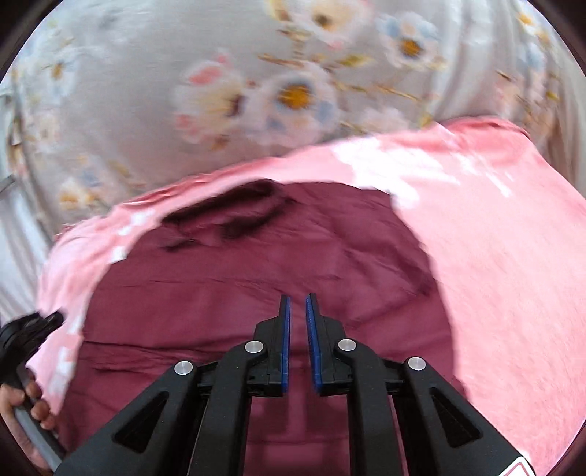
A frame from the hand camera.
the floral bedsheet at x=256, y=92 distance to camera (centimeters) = 37
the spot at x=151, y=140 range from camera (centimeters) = 40
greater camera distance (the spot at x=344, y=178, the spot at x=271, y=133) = spot at x=271, y=133
